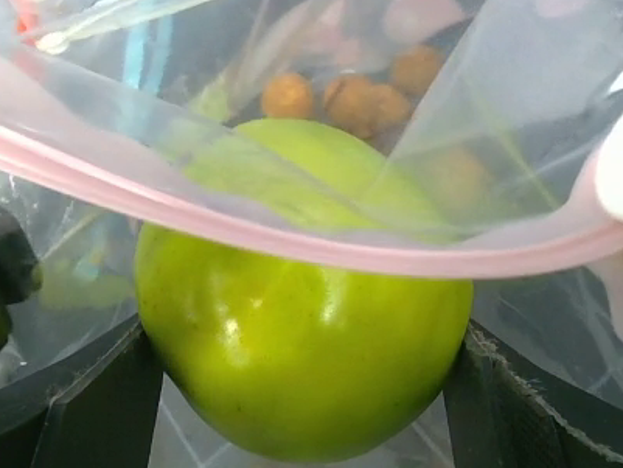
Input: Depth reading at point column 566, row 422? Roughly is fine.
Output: About 8 cm from the camera.
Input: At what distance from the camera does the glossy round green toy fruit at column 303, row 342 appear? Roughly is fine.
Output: About 11 cm from the camera.
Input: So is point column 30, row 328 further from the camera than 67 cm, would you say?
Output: No.
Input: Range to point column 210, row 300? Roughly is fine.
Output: I'd estimate 11 cm.
